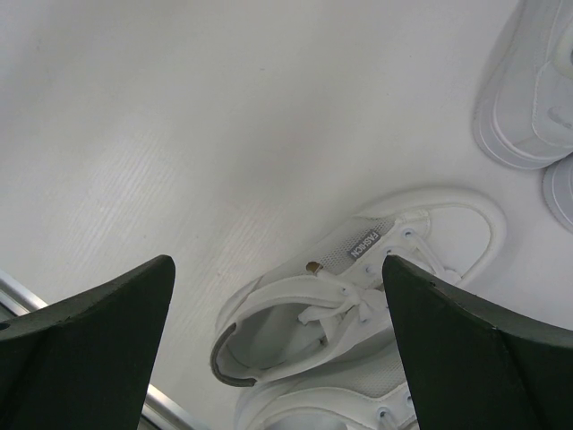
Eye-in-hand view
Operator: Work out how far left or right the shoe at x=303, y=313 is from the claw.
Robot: 15 mm right
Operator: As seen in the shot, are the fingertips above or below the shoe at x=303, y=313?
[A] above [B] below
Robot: [A]
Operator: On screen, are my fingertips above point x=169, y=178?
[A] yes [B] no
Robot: [B]
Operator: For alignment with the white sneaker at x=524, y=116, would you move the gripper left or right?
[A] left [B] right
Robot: [B]
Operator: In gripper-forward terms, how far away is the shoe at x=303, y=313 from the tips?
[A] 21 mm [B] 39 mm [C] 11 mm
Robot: [A]
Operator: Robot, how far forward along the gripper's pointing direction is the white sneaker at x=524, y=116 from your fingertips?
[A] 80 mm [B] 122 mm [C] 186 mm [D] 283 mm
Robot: [B]
